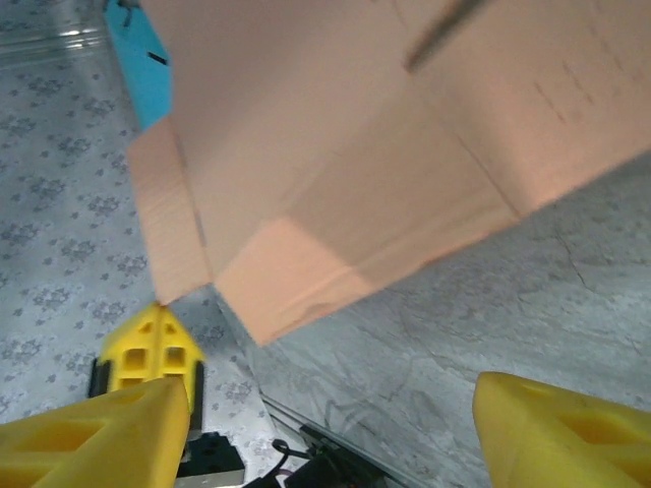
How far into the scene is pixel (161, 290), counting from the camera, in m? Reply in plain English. Pixel (161, 290) lies at roughly 0.206 meters from the camera.
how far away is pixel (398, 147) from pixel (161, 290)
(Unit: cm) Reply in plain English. The distance from pixel (161, 290) to pixel (398, 147) is 16.0 centimeters.
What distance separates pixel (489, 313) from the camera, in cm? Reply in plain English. The range from the camera to pixel (489, 313) is 16.9 centimeters.
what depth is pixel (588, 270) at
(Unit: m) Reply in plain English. The distance from the camera to pixel (588, 270) is 0.126 meters.
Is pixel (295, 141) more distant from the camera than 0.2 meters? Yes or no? No
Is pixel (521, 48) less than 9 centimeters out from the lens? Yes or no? Yes
